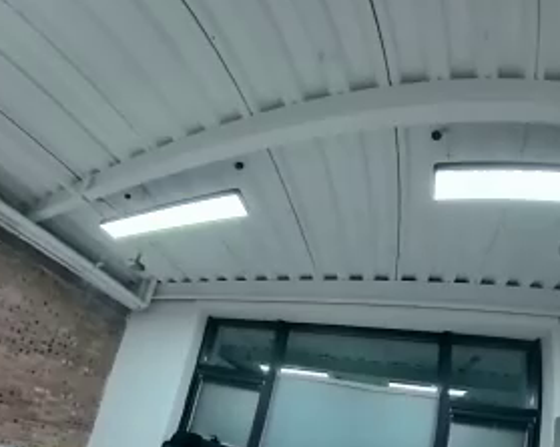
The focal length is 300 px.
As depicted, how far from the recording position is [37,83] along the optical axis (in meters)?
1.575

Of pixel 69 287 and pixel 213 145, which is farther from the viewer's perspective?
pixel 69 287

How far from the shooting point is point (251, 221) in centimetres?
265.4

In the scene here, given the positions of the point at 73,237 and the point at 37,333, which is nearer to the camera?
the point at 37,333

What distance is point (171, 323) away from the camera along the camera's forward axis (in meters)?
3.507

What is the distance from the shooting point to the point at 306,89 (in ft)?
5.696

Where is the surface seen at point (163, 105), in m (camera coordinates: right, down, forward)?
(-0.637, -0.749, 1.816)

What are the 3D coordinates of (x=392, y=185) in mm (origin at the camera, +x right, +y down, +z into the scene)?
(732, -263, 2194)

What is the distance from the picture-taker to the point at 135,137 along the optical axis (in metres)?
1.991

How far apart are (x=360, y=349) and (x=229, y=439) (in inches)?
67.82

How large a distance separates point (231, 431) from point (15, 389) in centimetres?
248.2

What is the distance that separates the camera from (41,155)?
80.24 inches

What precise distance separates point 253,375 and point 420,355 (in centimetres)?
177.2

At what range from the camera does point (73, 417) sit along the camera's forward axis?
2486mm

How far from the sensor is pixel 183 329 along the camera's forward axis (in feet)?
11.172

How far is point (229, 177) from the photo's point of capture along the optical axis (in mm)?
2283

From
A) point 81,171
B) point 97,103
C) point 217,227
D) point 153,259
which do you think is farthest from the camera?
point 153,259

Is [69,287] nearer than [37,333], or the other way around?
[37,333]

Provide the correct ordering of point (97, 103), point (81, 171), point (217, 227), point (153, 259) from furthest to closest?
1. point (153, 259)
2. point (217, 227)
3. point (81, 171)
4. point (97, 103)

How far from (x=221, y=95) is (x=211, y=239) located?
4.884ft

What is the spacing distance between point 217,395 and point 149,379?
874 mm

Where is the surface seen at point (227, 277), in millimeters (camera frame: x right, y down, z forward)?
(-577, 606, 3503)

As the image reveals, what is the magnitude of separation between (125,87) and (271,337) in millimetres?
2941
